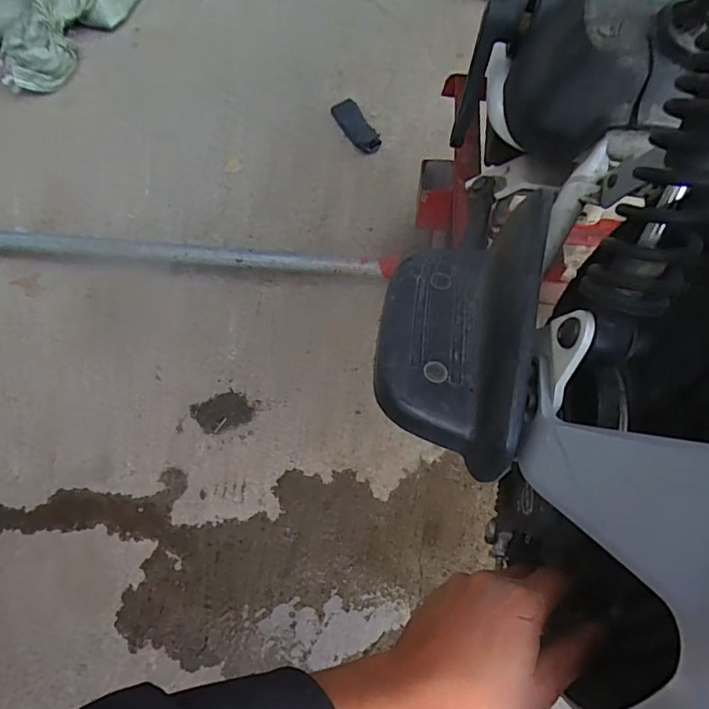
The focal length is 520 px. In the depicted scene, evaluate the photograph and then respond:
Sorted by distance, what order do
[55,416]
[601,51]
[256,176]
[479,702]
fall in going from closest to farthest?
[479,702] → [601,51] → [55,416] → [256,176]

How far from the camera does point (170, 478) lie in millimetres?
670

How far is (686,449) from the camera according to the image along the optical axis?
0.232m

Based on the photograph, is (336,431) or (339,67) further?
(339,67)

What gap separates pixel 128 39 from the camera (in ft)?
3.906

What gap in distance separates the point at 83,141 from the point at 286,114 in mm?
396

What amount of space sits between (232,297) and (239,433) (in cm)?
23.3

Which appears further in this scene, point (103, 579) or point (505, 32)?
point (103, 579)

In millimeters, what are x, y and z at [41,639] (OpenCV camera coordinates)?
(-375, 340, 558)

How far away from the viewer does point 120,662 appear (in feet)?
1.800

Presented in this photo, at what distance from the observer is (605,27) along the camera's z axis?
41.9 centimetres

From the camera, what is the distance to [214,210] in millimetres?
920

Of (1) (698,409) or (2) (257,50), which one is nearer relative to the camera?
(1) (698,409)

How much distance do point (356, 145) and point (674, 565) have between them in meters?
0.915

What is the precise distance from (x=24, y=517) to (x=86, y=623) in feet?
0.561

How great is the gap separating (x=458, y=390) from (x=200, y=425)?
1.563 feet

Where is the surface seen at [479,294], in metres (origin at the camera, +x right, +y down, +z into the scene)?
(0.090, -0.042, 0.390)

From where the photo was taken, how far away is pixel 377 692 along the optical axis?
0.819 ft

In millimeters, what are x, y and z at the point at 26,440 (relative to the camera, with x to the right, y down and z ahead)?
(-463, 123, 688)

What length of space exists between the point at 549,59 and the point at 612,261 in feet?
0.826

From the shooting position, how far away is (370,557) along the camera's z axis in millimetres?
618

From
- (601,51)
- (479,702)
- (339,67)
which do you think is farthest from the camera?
(339,67)

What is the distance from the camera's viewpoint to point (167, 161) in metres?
0.982
